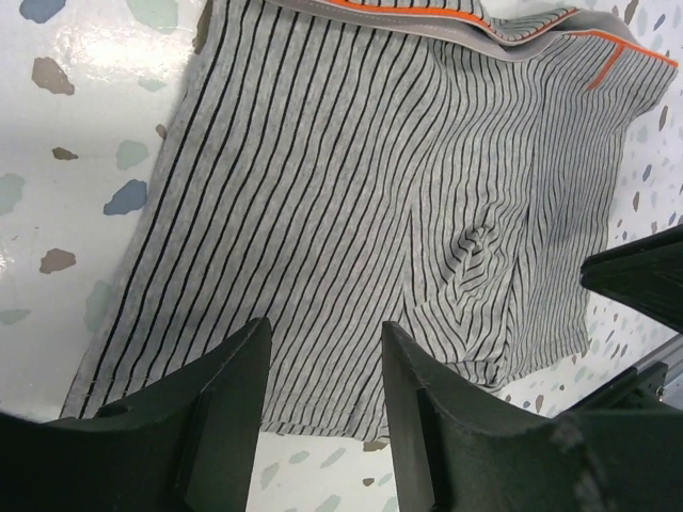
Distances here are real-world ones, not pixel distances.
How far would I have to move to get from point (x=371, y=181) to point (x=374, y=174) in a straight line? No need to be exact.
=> 4 millimetres
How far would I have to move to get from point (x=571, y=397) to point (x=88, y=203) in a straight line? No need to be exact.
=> 428 millimetres
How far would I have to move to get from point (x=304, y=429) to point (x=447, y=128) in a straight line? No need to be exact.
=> 170 millimetres
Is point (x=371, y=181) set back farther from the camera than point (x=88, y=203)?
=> yes
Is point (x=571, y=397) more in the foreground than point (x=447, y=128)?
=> no
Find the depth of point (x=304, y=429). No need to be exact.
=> 213 millimetres
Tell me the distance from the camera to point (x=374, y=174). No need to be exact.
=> 193 millimetres
